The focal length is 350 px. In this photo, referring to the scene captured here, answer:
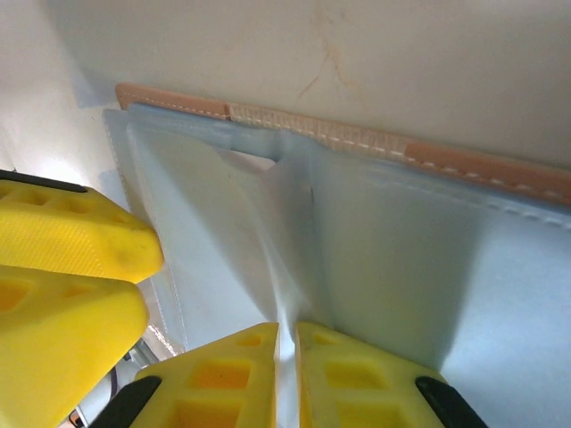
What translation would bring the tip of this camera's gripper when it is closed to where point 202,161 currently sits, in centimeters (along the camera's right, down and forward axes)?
(-2.4, -4.8, 0.2)

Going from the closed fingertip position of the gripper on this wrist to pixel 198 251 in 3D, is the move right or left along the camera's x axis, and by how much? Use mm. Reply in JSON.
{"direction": "left", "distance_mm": 30}

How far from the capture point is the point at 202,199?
0.104m

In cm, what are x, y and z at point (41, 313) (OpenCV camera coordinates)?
(-5.1, 2.1, 7.3)

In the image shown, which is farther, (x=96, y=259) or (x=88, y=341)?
(x=96, y=259)

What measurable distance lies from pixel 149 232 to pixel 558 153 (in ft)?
0.365

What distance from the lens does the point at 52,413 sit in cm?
7.9

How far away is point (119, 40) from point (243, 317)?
0.330 ft

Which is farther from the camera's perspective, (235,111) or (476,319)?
(235,111)

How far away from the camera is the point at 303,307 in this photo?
3.59 inches

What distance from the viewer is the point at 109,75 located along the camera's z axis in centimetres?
13.1

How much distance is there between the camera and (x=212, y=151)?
91 millimetres

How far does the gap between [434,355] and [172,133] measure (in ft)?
0.284

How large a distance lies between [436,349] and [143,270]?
0.315 feet

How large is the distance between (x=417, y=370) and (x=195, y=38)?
0.087 metres

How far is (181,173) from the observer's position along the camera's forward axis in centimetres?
10.6

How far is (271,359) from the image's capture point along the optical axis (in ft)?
0.230

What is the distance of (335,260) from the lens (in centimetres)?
8.0

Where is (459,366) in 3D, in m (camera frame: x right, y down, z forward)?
(0.032, 0.028, 0.064)

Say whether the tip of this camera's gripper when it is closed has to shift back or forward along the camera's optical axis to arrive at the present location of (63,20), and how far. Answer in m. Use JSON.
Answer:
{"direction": "forward", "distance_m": 0.050}

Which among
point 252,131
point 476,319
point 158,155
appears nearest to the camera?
point 476,319

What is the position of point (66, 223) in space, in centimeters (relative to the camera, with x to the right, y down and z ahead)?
(-6.7, 0.3, 10.8)

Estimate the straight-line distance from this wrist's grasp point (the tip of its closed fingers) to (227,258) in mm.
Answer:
31

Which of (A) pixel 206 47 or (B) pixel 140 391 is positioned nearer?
(B) pixel 140 391

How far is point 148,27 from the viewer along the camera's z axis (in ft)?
0.318

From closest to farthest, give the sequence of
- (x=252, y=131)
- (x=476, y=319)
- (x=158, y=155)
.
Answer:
(x=476, y=319), (x=252, y=131), (x=158, y=155)

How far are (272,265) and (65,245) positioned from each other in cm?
6.9
